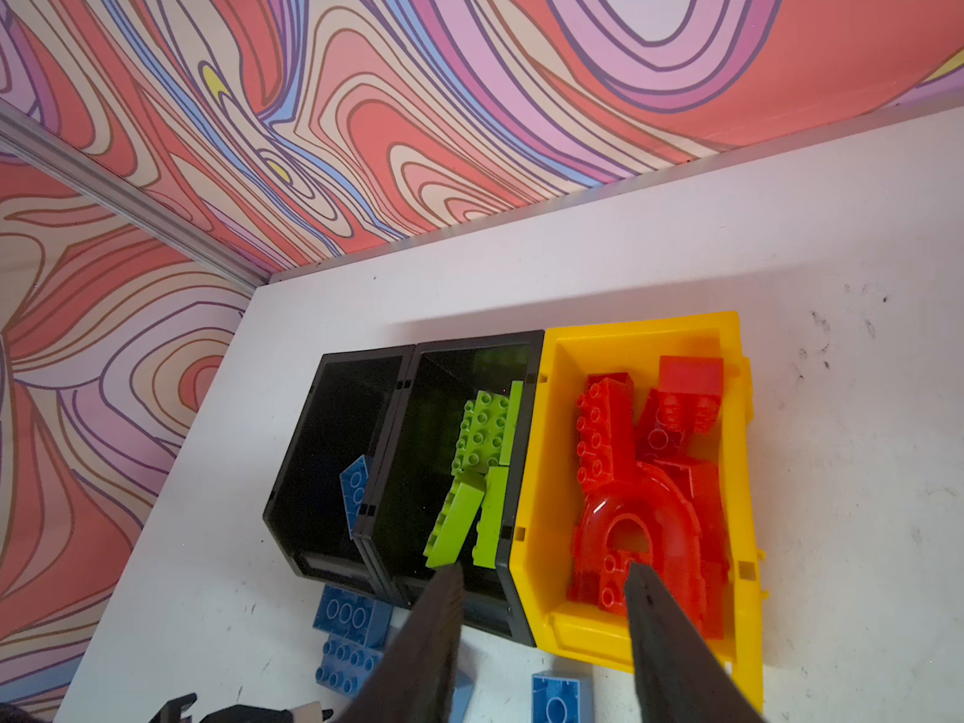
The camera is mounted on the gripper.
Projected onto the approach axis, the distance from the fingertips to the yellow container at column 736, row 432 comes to 103mm.
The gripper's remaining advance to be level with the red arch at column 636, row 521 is 110mm.
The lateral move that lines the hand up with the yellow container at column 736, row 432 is 100mm to the right.
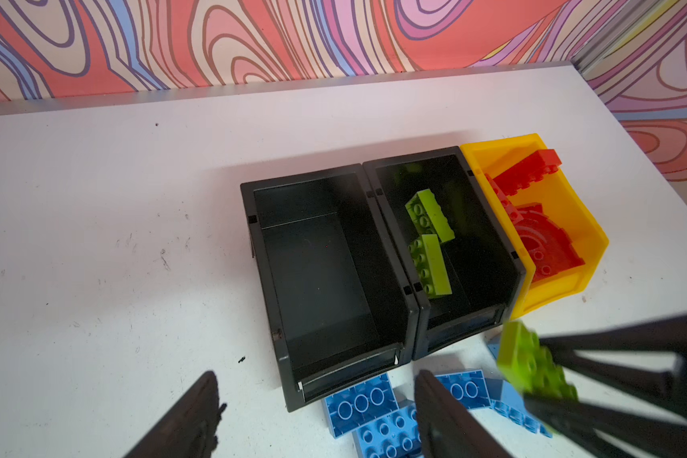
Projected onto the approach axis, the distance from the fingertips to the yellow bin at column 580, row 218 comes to 212mm.
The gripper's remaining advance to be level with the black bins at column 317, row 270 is 190mm.
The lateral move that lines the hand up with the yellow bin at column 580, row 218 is 300mm to the right.
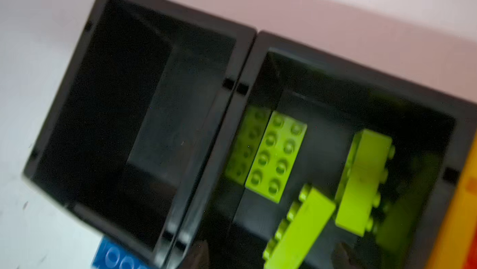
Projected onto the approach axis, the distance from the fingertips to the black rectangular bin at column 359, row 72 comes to 56mm.
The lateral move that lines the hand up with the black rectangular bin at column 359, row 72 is 50mm to the right.
